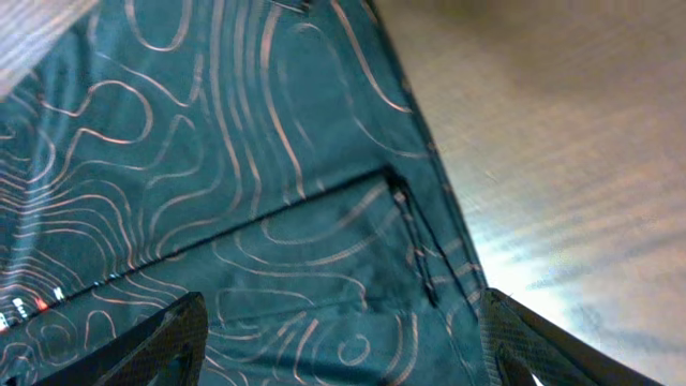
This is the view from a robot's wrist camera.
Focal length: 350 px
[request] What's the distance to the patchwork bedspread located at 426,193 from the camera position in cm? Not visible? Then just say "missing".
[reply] missing
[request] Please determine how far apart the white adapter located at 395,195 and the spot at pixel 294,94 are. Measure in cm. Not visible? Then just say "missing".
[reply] missing
